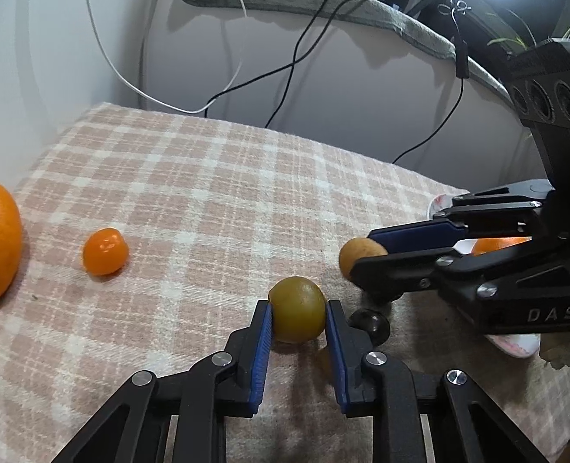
Depth reading at the point at (287, 165)? I need it in centimetres. No need to be exact. Spell it out. twenty-three centimetres
Depth reading at the point at (278, 416)? I need it in centimetres. No need to be exact. Spell it out. ten centimetres
Depth reading at the point at (216, 399)? I need it in centimetres. No need to be exact. Spell it out. six centimetres
